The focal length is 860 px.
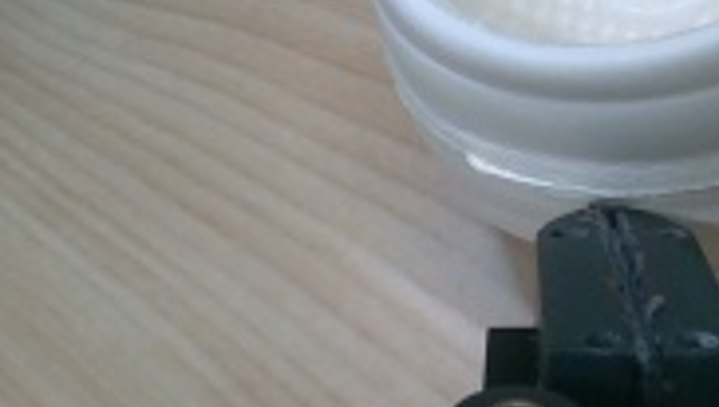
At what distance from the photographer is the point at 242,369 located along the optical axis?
0.557ft

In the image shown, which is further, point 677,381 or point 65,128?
point 65,128

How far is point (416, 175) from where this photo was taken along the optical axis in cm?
17.3

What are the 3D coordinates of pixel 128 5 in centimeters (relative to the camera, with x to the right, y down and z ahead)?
(-5.6, -5.0, 23.4)

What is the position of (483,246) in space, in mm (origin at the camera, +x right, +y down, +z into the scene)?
(23, 8, 159)

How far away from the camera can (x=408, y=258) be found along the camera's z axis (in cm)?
16.5

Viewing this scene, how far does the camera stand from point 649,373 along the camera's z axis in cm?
7.2

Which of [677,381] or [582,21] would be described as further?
[582,21]

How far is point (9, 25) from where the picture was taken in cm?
25.1

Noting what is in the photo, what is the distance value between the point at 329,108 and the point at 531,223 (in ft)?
0.27

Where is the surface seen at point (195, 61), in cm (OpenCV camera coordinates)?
(-3.7, -3.3, 21.5)

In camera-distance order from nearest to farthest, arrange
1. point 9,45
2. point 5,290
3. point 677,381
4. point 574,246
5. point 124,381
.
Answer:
point 677,381 → point 574,246 → point 124,381 → point 5,290 → point 9,45

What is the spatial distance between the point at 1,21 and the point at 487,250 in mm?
160

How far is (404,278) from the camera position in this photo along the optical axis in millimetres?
163

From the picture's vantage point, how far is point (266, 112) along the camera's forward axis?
0.20m

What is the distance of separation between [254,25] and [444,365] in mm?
100

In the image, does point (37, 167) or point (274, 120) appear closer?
point (274, 120)

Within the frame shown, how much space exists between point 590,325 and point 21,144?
181 mm

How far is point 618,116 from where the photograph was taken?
9.0 centimetres

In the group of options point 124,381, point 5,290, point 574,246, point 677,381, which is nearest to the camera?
point 677,381

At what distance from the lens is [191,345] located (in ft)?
0.58
